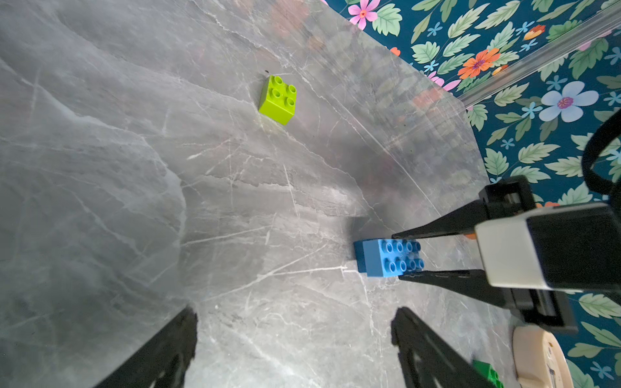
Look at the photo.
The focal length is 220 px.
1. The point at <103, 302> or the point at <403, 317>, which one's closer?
the point at <403, 317>
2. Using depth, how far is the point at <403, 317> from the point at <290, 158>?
16.7cm
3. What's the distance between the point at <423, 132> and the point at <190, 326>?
48.7cm
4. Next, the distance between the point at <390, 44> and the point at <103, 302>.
58.7cm
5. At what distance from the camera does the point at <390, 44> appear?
46.8cm
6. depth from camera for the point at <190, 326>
8.6cm
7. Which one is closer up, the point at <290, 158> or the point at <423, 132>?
the point at <290, 158>
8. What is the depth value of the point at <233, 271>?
16.4cm
